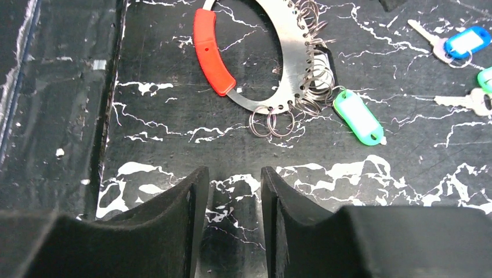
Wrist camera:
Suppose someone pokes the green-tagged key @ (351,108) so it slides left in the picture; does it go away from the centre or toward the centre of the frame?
Toward the centre
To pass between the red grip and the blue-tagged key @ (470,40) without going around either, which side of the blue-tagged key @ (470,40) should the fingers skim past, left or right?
Left
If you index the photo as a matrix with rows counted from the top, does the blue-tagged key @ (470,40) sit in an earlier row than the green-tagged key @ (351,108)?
Yes
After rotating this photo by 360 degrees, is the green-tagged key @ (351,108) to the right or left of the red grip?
Right
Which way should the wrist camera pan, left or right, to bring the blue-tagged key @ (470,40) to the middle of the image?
Right
